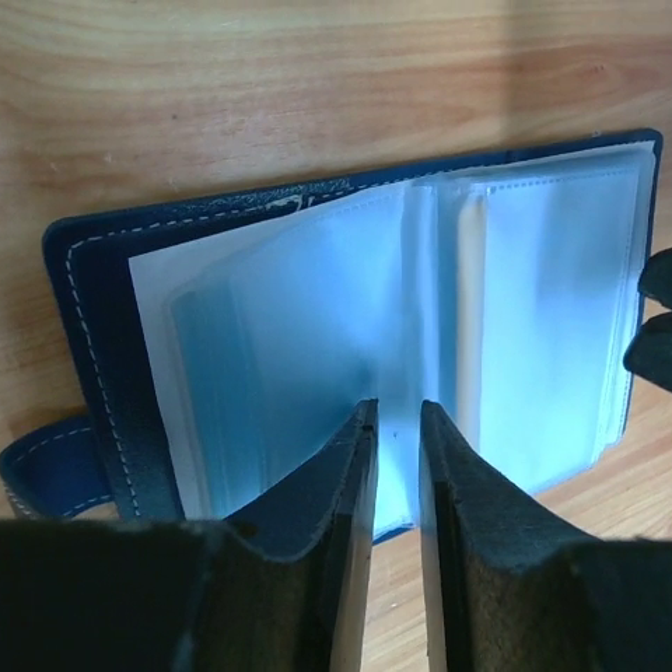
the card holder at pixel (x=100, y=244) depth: 0.103 m.
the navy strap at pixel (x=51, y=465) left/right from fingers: 0.066 m to the left.
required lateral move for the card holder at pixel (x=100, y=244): Left.
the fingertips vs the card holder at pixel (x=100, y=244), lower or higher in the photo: Lower.
